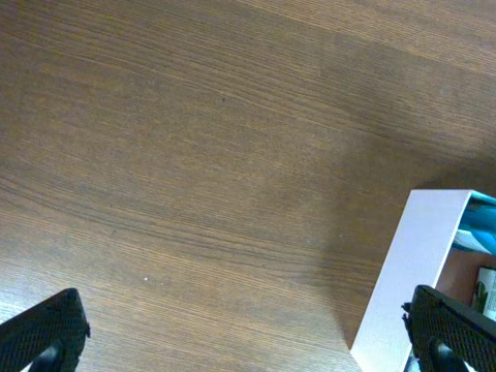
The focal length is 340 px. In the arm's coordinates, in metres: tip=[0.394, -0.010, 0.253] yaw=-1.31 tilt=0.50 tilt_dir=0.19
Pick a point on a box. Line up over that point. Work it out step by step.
Box: pixel (404, 279)
Spot straight below the gripper: (238, 228)
Offset right in the image ~ 0.156 m
Offset up in the image ~ -0.043 m
Image right, in the arm's axes = (cos(yaw), sin(yaw)) = (cos(-1.31), sin(-1.31)) = (0.258, -0.966)
Image up, in the arm's axes = (-sin(yaw), cos(yaw)) = (0.966, 0.258)
Move = offset right * image right + offset up * image up = 0.156 * (0.258, -0.966) + (-0.043) * (0.966, 0.258) = (-0.001, -0.162) m
Goal = tip + move = (0.394, -0.010) + (-0.001, -0.162) = (0.393, -0.172) m
Length of the move = sqrt((-0.001)**2 + (-0.162)**2) = 0.162 m
Lined up before the move (within 0.02 m)? 0.162 >= 0.02, so no
